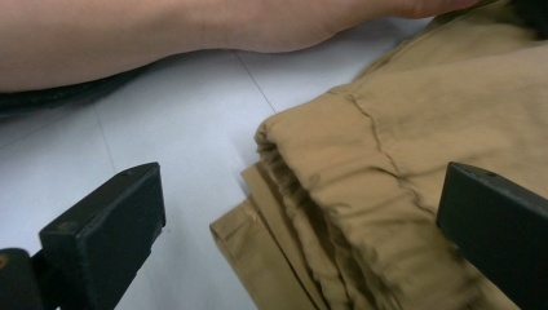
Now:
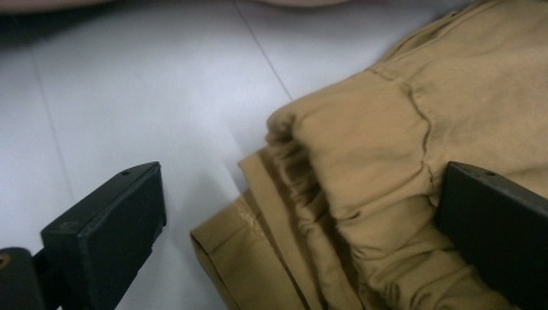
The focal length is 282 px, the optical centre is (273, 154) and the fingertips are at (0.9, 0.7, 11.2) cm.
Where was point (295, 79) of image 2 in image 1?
[284, 106]
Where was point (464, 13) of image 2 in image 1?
[412, 41]
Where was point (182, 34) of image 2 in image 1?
[199, 81]
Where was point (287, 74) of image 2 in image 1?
[278, 103]
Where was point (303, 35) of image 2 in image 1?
[290, 71]
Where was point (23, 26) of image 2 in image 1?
[90, 89]
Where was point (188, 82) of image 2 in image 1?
[204, 116]
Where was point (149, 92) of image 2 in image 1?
[176, 126]
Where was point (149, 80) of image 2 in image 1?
[176, 118]
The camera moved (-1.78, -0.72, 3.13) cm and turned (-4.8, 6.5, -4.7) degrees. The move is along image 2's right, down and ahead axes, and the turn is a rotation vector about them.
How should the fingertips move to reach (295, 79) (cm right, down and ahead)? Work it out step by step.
In image 1: (284, 106)
Lens distortion: small
Without the rotation = (284, 106) rotated by (4.8, -6.5, 4.7) degrees = (257, 81)
Disparity in x = 257 - 295 = -38 px
Pixels from centre = 257 - 273 = -16 px
Depth = (focal length * move right - pixels from centre * move ahead) / disparity = (282 * (-1.78) - (-16) * 3.13) / (-38) = (-501.96 - (-50.08)) / (-38) = -451.88 / (-38) = 11.9 cm
Right of the camera = (x - centre x) * depth / focal length = (295 - 273) * 11.9 / 282 = 0.9 cm
Down from the camera = (y - centre y) * depth / focal length = (79 - 154) * 11.9 / 282 = -3.2 cm
From the fingertips = (right, down, depth) - fingertips = (0.9, -3.2, 11.9) - (0.9, 0.7, 11.2) = (0.0, -3.9, 0.7) cm
Between the fingers? no
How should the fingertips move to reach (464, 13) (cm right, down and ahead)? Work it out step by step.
In image 1: (412, 41)
Lens distortion: small
Without the rotation = (412, 41) rotated by (4.8, -6.5, 4.7) degrees = (388, 30)
Disparity in x = 388 - 464 = -76 px
Pixels from centre = 388 - 273 = 115 px
Depth = (focal length * move right - pixels from centre * move ahead) / disparity = (282 * (-1.78) - 115 * 3.13) / (-76) = (-501.96 - 359.95) / (-76) = -861.91 / (-76) = 11.3 cm
Right of the camera = (x - centre x) * depth / focal length = (464 - 273) * 11.3 / 282 = 7.7 cm
Down from the camera = (y - centre y) * depth / focal length = (13 - 154) * 11.3 / 282 = -5.7 cm
From the fingertips = (right, down, depth) - fingertips = (7.7, -5.7, 11.3) - (0.9, 0.7, 11.2) = (6.8, -6.4, 0.1) cm
Between the fingers? no
